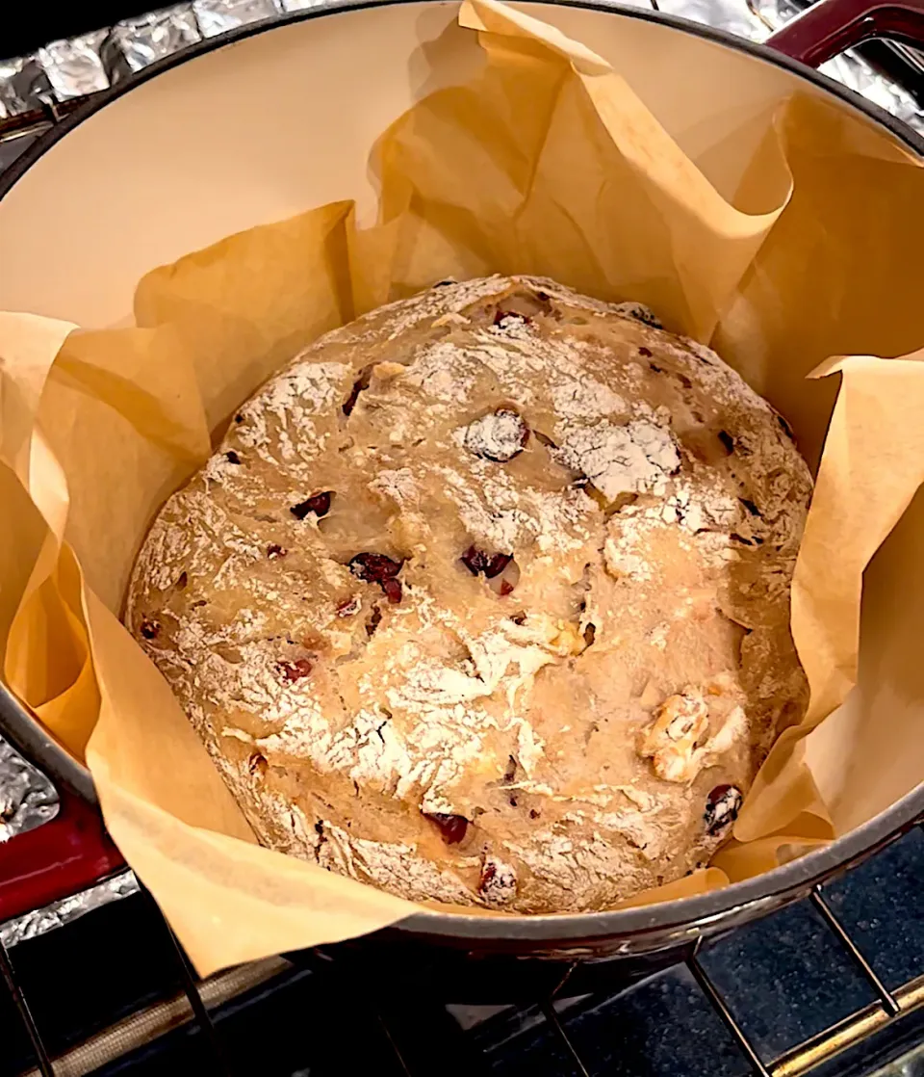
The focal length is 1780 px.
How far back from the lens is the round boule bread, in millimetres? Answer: Estimated at 522 mm.
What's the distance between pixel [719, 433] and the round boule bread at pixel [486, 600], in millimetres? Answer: Straight line: 97 mm.
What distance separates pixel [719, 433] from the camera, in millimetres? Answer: Estimated at 558 mm.
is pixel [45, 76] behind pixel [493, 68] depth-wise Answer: yes
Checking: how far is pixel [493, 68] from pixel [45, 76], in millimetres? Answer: Just about 187 mm.
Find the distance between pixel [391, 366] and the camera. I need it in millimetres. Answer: Close to 561 mm.
